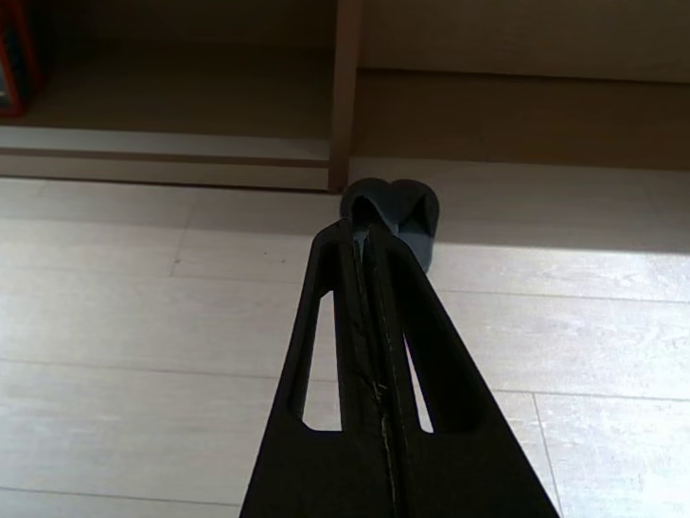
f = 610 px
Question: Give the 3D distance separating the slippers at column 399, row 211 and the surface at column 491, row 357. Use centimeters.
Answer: 32.2

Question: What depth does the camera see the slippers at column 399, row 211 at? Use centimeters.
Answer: 112.4

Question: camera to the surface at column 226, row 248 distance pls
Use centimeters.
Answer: 109.0

